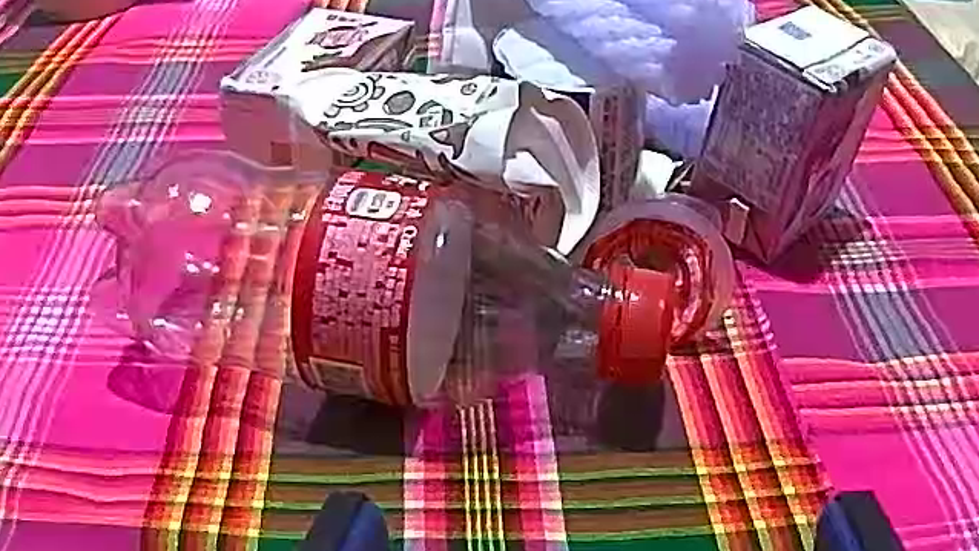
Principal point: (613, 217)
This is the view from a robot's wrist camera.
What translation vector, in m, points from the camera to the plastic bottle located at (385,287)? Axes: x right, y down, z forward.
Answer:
-0.053, 0.005, 0.218
